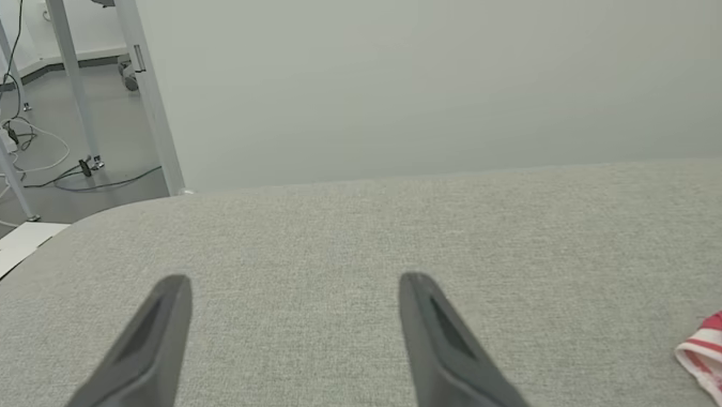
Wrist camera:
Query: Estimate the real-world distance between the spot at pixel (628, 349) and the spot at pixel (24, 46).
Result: Roughly 3.17 m.
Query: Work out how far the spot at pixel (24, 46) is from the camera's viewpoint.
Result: Roughly 2.62 m.
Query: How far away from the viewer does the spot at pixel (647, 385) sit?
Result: Roughly 0.25 m.
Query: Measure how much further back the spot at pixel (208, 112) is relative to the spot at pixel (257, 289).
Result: Roughly 0.39 m.
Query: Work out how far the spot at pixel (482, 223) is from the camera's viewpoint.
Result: Roughly 0.38 m.
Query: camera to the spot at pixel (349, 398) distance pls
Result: Roughly 0.25 m.
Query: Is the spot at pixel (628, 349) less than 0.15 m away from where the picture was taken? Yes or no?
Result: No.
